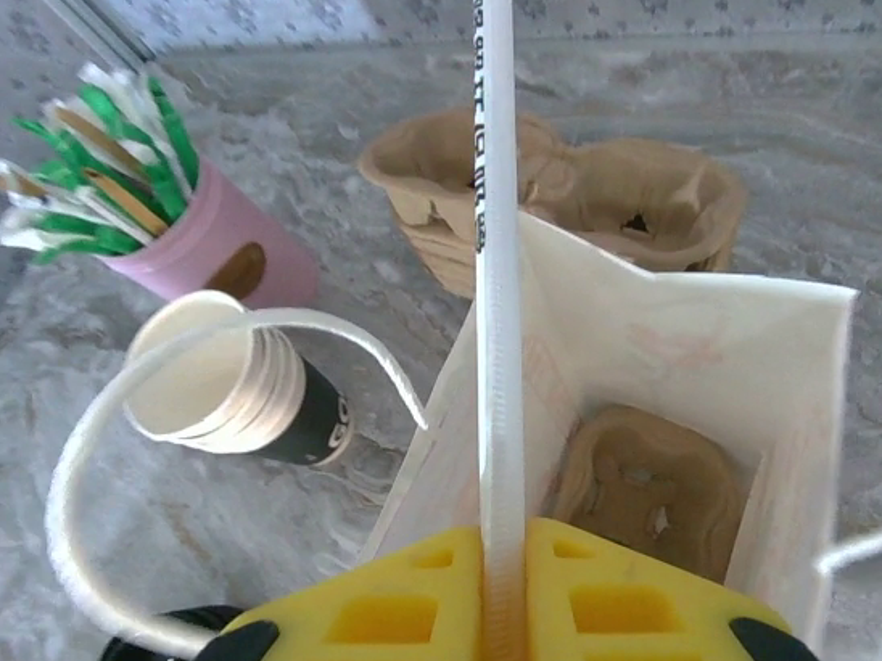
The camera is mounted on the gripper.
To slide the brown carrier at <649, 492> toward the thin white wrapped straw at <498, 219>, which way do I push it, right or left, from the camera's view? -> left
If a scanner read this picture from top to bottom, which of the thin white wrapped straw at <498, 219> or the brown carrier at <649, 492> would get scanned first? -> the thin white wrapped straw
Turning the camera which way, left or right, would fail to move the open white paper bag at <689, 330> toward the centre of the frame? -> left
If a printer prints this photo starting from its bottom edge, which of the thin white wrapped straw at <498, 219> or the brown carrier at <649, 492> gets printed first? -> the brown carrier
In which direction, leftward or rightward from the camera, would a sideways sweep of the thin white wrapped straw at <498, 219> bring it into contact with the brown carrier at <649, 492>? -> rightward
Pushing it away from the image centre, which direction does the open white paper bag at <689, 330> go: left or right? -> right
